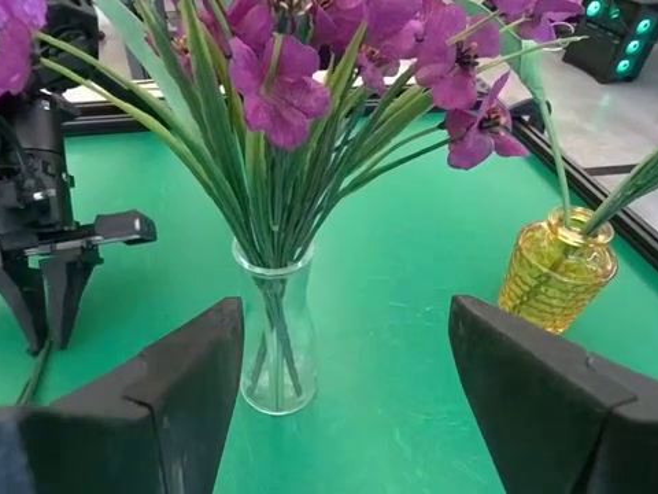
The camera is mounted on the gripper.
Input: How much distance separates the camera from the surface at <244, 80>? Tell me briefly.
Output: The surface at <244, 80> lies at roughly 14.1 cm from the camera.
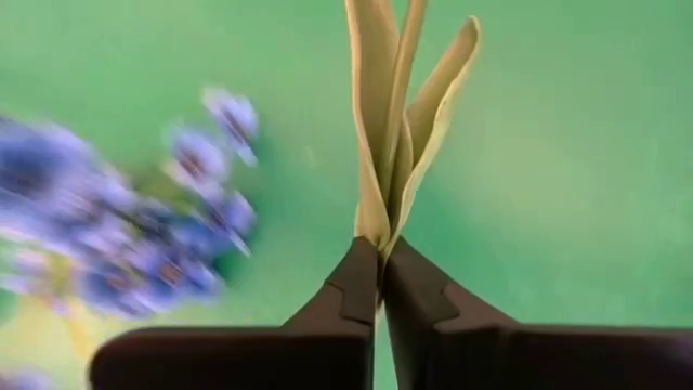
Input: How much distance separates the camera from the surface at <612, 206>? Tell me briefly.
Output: The surface at <612, 206> lies at roughly 15.9 cm from the camera.
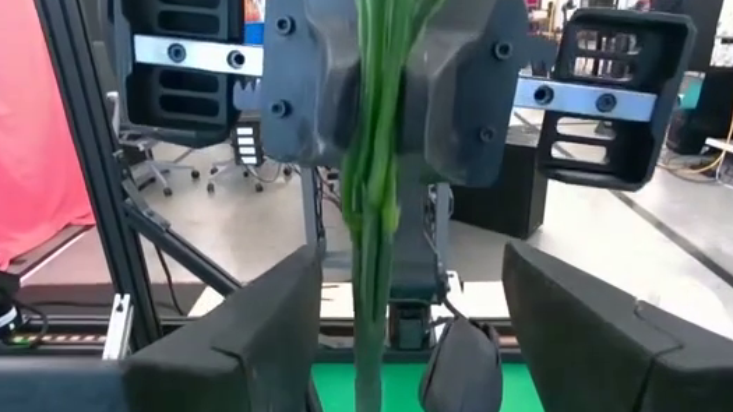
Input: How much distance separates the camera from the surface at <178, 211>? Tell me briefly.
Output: The surface at <178, 211> lies at roughly 306.7 cm from the camera.
